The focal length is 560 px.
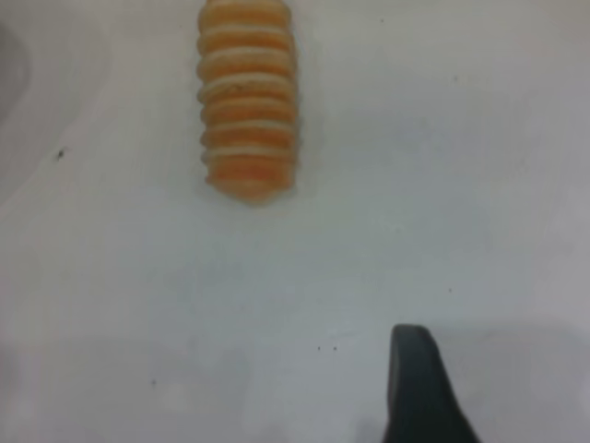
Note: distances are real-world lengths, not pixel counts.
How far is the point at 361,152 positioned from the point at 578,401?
0.637ft

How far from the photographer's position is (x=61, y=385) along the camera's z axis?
364mm

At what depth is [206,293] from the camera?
1.194 ft

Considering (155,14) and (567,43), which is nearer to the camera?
(567,43)

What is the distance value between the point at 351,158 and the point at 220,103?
3.63 inches

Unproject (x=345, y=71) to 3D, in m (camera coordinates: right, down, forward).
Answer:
(0.038, -0.106, 0.385)

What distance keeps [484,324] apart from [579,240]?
0.251ft

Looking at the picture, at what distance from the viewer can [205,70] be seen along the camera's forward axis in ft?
1.176

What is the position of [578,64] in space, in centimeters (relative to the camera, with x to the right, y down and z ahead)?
(18.5, -10.4, 36.3)

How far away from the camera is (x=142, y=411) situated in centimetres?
35.3

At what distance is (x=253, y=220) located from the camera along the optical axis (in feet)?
1.216

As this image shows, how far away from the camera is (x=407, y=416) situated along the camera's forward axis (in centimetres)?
8.9

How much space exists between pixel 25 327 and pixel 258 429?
170mm

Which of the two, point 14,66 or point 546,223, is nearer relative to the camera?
point 546,223

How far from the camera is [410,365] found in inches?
4.07

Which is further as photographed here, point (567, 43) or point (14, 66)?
point (14, 66)

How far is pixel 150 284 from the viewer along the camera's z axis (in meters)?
0.370
